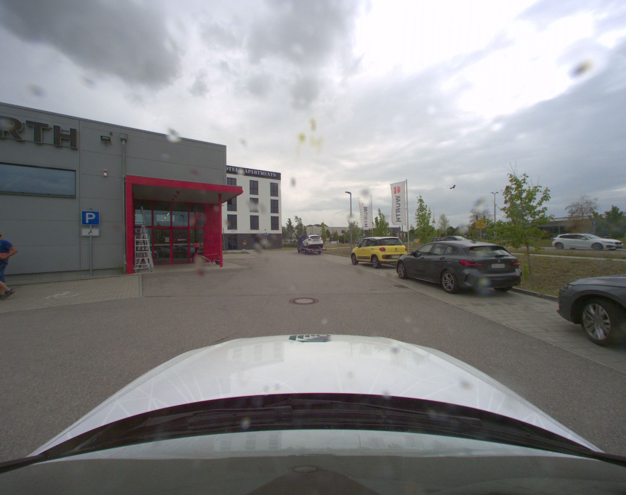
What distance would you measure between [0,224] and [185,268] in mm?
6704

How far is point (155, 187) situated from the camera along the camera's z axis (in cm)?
1212

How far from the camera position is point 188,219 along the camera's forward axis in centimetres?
1665

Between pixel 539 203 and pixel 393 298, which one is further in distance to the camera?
pixel 539 203

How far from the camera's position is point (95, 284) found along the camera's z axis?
8772 millimetres

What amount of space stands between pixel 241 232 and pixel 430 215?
3318 cm

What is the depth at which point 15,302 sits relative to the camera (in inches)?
249

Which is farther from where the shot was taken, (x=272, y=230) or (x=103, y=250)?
(x=272, y=230)

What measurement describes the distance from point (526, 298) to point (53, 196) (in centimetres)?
1659

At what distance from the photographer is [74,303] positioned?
20.5ft

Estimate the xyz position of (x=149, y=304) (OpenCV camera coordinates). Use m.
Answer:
(-3.91, 1.33, 6.08)

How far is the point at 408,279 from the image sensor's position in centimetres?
967

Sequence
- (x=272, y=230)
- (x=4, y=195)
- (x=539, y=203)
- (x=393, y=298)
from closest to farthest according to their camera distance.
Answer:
(x=393, y=298)
(x=4, y=195)
(x=539, y=203)
(x=272, y=230)

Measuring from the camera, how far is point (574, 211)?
34.9 m

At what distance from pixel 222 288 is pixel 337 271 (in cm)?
556

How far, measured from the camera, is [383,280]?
30.6 ft

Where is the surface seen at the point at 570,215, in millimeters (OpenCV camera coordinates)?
(34902, -4265, 35412)

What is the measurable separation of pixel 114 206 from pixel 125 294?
6.40 m

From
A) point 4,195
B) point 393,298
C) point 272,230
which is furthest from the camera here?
point 272,230

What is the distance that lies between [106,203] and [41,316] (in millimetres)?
7711

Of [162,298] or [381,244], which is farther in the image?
[381,244]

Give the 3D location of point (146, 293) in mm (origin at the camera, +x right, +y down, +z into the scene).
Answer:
(-4719, 1292, 7198)

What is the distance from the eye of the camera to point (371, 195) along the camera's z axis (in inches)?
1161
